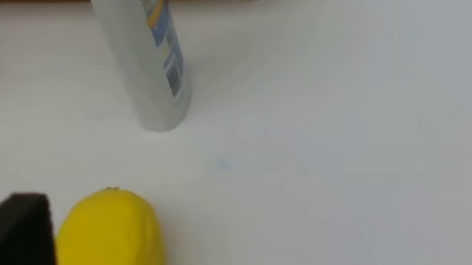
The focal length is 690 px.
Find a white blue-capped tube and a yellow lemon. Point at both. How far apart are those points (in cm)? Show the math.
White blue-capped tube: at (135, 21), depth ≈ 39.4 cm
Yellow lemon: at (112, 254), depth ≈ 35.7 cm
Gap across the image ≈ 12.2 cm
Depth gap = 39.4 − 35.7 = 3.7 cm
Total distance = √(gap across the image² + depth gap²) = √(12.2² + 3.7²) = 12.7 cm
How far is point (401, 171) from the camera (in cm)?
43.1
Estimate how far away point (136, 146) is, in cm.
46.6
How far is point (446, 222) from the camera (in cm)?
40.6
